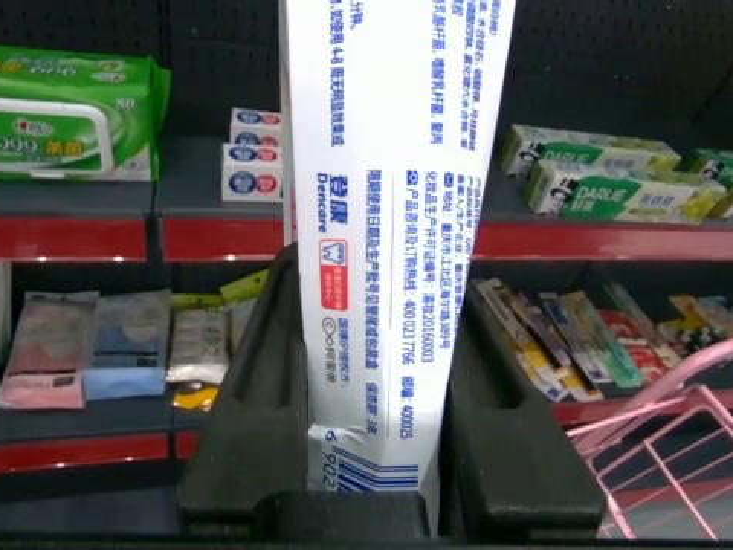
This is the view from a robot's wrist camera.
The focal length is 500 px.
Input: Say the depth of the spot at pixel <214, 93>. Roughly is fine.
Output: about 69cm
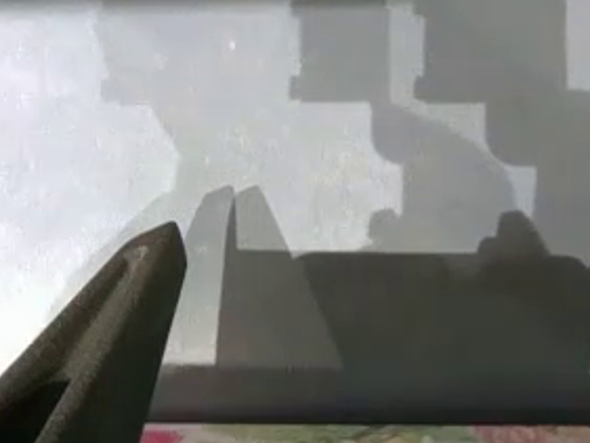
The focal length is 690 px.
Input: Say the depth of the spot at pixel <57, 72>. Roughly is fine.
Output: about 18cm
